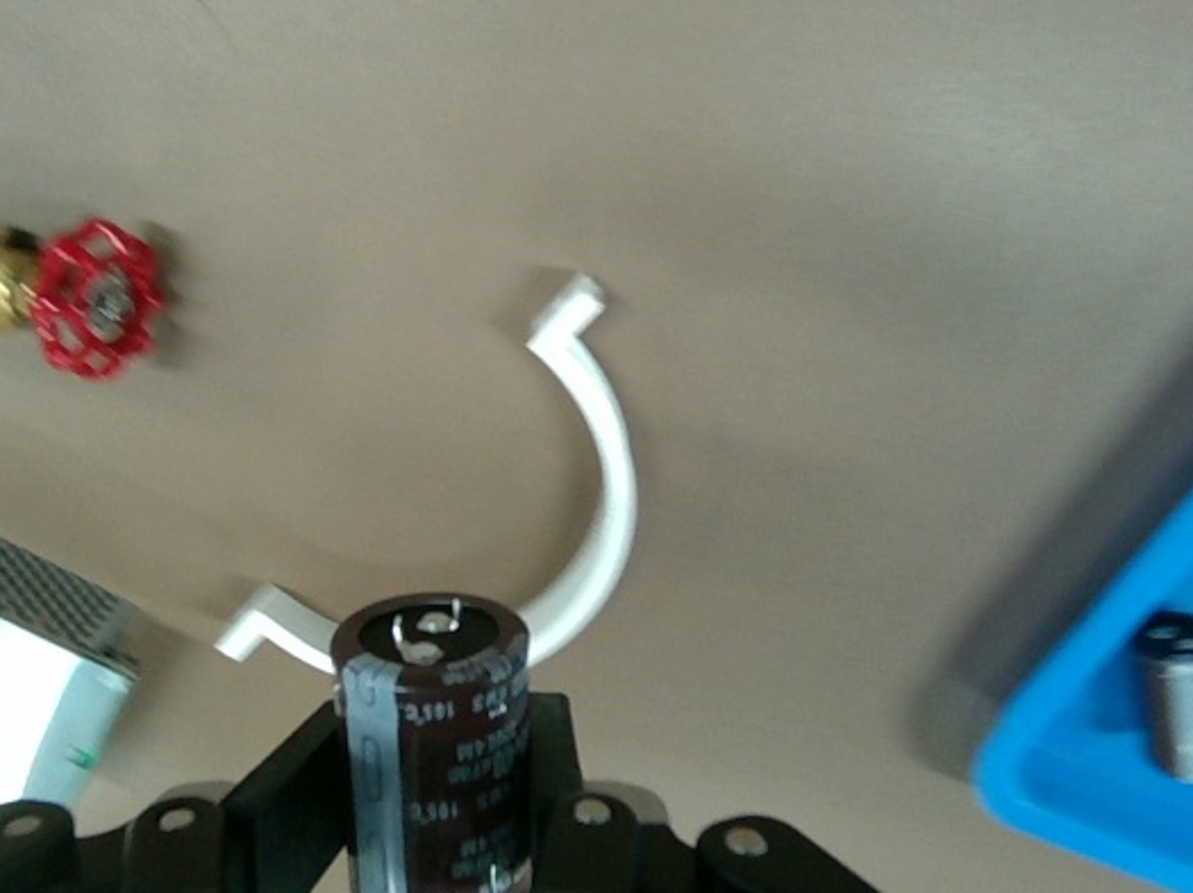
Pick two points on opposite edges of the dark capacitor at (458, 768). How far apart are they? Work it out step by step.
Actual size: about 2.7 cm
Edge pixels: (347, 770), (527, 767)
Size in pixels = sqrt((527 - 347)^2 + (770 - 767)^2) = 180 px
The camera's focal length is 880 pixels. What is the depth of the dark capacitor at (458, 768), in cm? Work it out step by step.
Depth = focal length * actual size / size in pixels = 880 * 2.7 / 180 = 13.2 cm
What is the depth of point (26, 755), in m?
0.349
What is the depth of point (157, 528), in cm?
34.9
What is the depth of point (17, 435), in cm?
33.6
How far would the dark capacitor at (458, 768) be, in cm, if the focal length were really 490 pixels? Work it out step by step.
Depth = focal length * actual size / size in pixels = 490 * 2.7 / 180 = 7.3 cm
